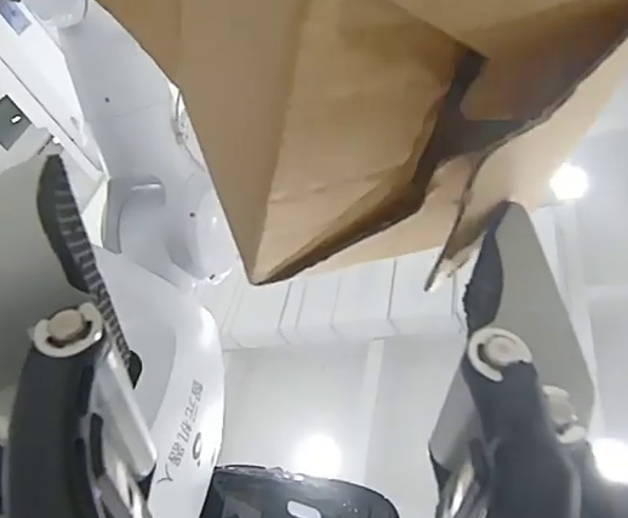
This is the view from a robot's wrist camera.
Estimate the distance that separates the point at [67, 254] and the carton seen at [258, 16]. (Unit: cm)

5.4

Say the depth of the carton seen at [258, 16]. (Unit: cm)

10.3

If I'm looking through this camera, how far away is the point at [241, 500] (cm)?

59.1

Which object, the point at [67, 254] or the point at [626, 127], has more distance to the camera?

point at [626, 127]

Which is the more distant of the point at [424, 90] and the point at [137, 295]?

point at [137, 295]

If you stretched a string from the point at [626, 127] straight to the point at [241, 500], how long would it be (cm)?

646.4

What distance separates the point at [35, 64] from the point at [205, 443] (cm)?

772.7

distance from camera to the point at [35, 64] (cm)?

689.5

